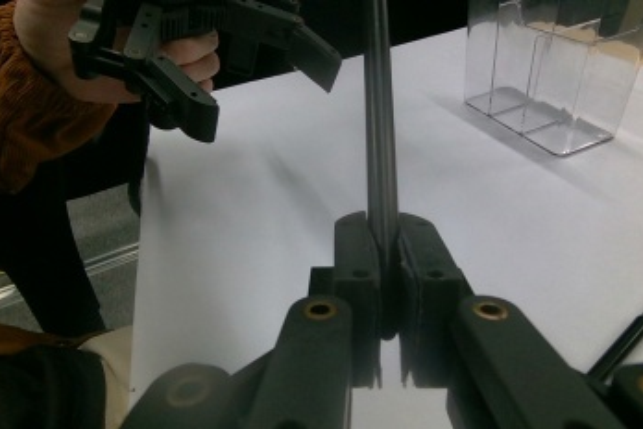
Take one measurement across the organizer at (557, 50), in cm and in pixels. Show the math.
Physical size ≈ 13.0 cm
Edges: (466, 77), (634, 77)
Size in pixels = 634 - 466 = 168 px
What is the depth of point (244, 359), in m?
0.21
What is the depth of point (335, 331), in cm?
6.4
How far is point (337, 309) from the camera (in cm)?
7.0
